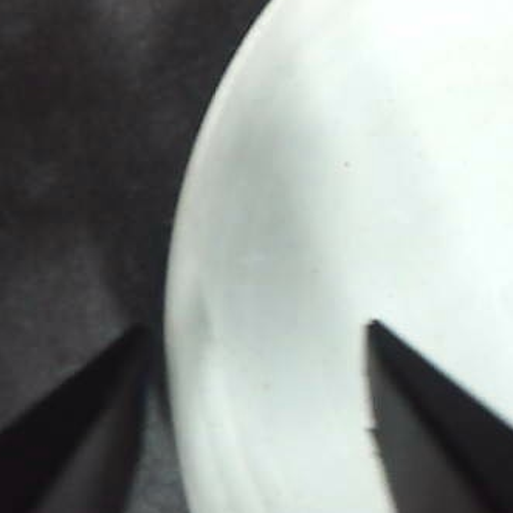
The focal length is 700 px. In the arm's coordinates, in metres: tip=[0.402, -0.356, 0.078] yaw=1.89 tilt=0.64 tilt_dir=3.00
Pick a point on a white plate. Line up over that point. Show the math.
White plate: at (470, 141)
Going straight down, the gripper lands at: (216, 339)
Offset right in the picture ~ 0.074 m
Offset up in the picture ~ 0.052 m
Picture right, in the arm's axes = (cos(yaw), sin(yaw)) = (cos(1.89), sin(1.89)) = (-0.314, 0.949)
Picture up, in the arm's axes = (-sin(yaw), cos(yaw)) = (-0.949, -0.314)
Move = offset right * picture right + offset up * picture up = 0.074 * (-0.314, 0.949) + 0.052 * (-0.949, -0.314) = (-0.073, 0.054) m
Goal = tip + move = (0.402, -0.356) + (-0.073, 0.054) = (0.329, -0.302) m
Distance to move = sqrt((-0.073)**2 + 0.054**2) = 0.091 m
Lined up before the move (within 0.02 m)? 0.091 >= 0.02, so no
